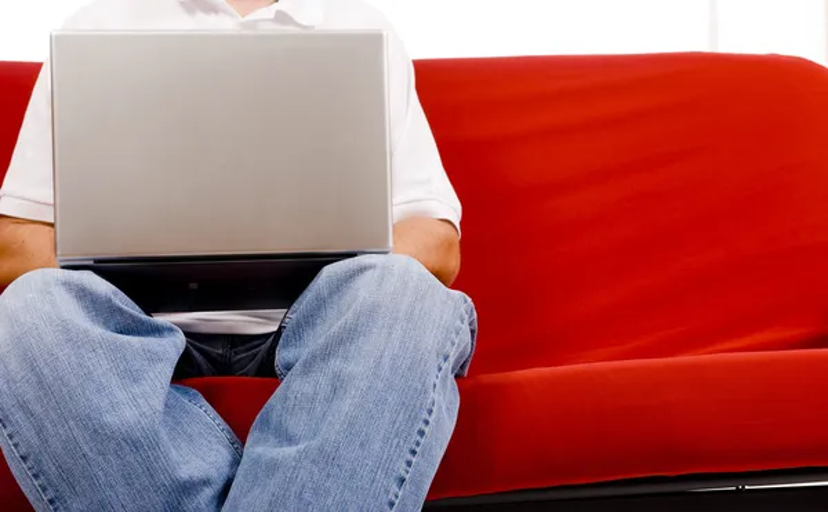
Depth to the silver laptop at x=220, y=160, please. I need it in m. 1.556 meters
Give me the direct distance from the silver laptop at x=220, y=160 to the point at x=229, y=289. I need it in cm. 17.4 centimeters
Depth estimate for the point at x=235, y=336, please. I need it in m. 1.894 meters
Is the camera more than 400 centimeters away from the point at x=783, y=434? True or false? false
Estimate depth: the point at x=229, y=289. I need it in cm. 166.2 centimeters
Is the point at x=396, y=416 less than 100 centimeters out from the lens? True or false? false
